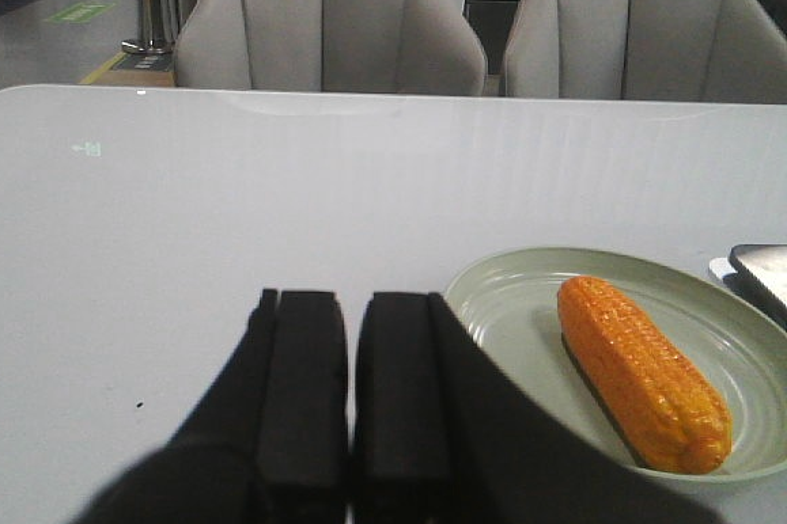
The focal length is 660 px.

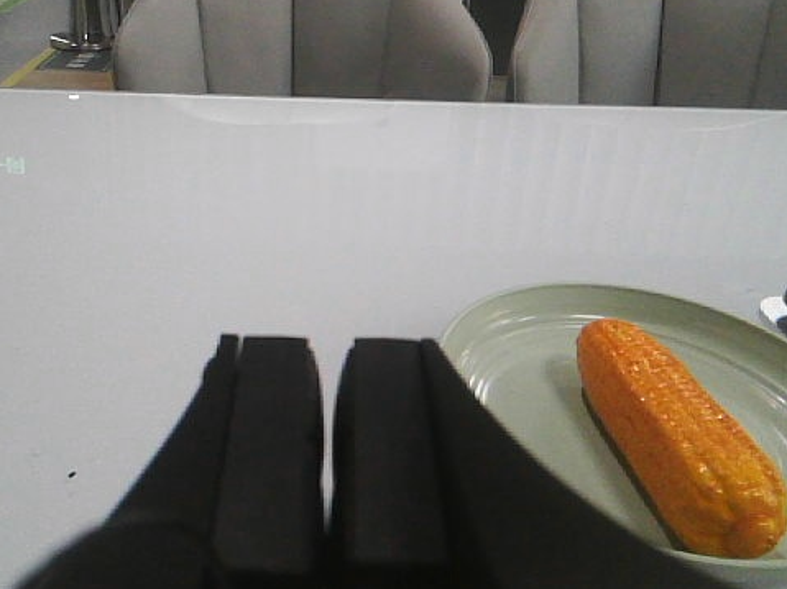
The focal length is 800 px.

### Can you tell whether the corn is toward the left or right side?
right

